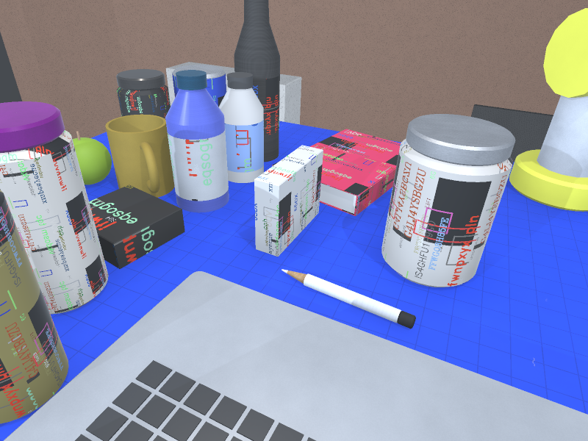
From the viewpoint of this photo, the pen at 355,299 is 335 millimeters away.
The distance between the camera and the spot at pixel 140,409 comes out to 244 millimeters.
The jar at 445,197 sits 313 millimeters from the camera.
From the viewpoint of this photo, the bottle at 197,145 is 419 millimeters away.
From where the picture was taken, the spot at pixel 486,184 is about 306 millimeters away.
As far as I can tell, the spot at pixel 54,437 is 228 millimeters from the camera.
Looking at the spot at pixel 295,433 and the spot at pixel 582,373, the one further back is the spot at pixel 582,373.
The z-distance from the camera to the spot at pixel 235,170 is 517 millimeters.
